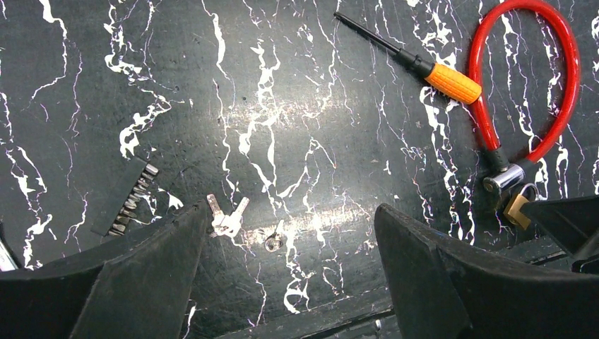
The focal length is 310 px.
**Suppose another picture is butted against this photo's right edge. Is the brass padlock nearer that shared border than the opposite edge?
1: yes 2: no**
1

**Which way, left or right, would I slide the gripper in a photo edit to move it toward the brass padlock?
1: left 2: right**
2

